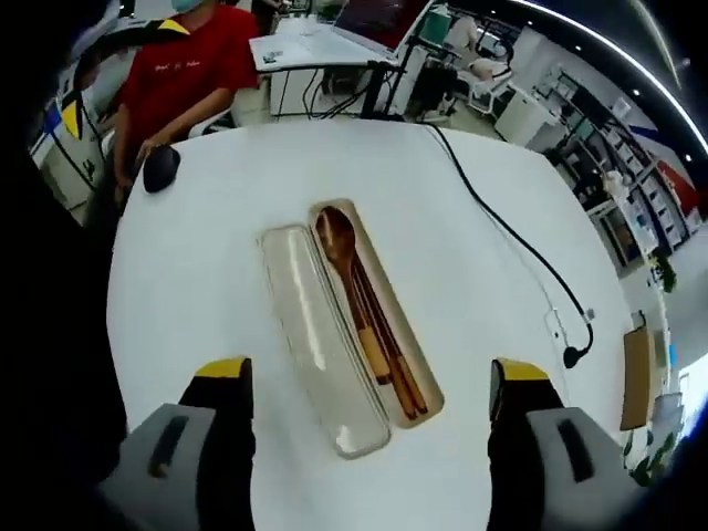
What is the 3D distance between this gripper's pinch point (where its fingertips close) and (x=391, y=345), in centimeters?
7.6

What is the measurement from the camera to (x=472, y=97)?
1563 mm

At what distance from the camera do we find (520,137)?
235.4cm

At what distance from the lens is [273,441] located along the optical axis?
14.2 cm

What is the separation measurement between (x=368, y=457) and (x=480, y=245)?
0.963 ft

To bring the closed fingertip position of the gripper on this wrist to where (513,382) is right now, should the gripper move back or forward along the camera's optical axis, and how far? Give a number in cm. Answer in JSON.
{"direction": "back", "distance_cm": 5.7}

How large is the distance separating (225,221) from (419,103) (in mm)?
2243

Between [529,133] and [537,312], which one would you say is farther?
[529,133]

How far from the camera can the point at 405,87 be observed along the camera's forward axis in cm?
153.5

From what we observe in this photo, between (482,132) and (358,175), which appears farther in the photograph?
(482,132)

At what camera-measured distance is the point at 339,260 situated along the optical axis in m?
0.227

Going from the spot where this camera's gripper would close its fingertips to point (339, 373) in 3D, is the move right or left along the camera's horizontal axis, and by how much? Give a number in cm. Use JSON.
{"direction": "left", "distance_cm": 3.4}

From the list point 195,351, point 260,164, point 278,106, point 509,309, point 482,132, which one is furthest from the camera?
point 482,132

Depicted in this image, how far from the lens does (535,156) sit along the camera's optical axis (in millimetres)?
605

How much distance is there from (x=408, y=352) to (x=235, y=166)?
0.319 m

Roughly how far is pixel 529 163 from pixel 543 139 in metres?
3.498

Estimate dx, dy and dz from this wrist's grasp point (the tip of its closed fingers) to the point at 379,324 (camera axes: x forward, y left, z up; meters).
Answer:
(0.080, -0.002, -0.004)

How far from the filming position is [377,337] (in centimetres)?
20.1

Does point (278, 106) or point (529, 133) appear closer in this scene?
point (278, 106)

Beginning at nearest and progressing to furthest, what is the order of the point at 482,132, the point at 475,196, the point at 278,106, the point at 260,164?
the point at 260,164
the point at 475,196
the point at 278,106
the point at 482,132

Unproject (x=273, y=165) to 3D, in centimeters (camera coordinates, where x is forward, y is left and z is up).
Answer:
(28.8, 12.7, 13.1)

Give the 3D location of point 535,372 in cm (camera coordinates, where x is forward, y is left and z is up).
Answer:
(7.4, -7.6, -5.0)

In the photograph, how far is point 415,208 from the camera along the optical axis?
11.95 inches

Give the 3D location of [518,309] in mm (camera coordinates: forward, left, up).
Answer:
(264, -208, -67)

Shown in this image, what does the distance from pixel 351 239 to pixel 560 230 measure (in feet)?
1.632

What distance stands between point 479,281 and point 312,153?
293 millimetres

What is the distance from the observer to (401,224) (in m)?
0.284
